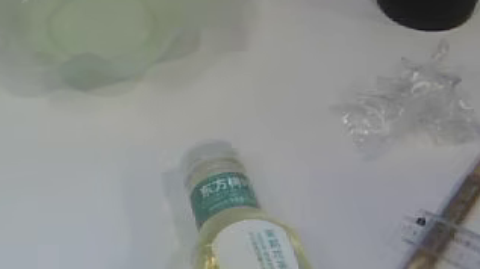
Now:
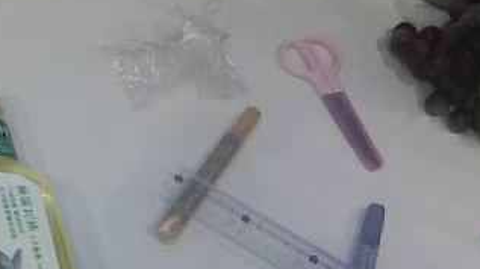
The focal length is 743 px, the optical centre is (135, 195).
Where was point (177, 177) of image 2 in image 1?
[420, 220]
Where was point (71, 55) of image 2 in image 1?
[300, 116]
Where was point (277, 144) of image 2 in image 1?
out of view
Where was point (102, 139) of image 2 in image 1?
[337, 190]
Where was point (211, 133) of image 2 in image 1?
[451, 177]
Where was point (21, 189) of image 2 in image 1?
[269, 233]
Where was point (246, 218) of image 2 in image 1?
out of view
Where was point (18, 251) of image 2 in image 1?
out of view
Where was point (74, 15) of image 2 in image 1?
[300, 80]
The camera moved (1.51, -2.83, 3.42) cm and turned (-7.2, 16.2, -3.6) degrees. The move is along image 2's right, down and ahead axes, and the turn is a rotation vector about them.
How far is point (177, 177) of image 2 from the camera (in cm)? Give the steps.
Same point in image 1: (420, 220)
Lens distortion: small
Corrected for the turn = (420, 220) rotated by (7.2, -16.2, 3.6) degrees = (198, 138)
Disparity in y = 138 - 177 = -39 px
Pixels from centre = 138 - 195 = -57 px
Depth = (focal length * move down - pixels from centre * move ahead) / disparity = (743 * (-2.83) - (-57) * 3.42) / (-39) = (-2102.69 - (-194.94)) / (-39) = -1907.75 / (-39) = 48.9 cm
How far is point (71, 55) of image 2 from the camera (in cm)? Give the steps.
Same point in image 1: (300, 116)
Lens distortion: small
Corrected for the turn = (300, 116) rotated by (7.2, -16.2, 3.6) degrees = (96, 26)
Disparity in y = 26 - 55 = -29 px
Pixels from centre = 26 - 195 = -169 px
Depth = (focal length * move down - pixels from centre * move ahead) / disparity = (743 * (-2.83) - (-169) * 3.42) / (-29) = (-2102.69 - (-577.98)) / (-29) = -1524.71 / (-29) = 52.6 cm
